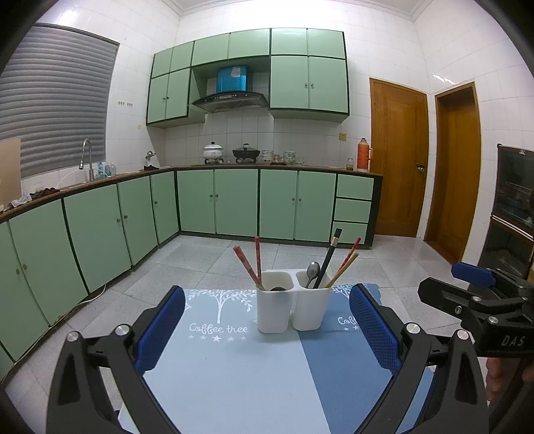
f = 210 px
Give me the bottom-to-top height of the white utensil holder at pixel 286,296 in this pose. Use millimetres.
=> Roughly 121 mm.
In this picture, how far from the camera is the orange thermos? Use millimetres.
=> Roughly 1772 mm.
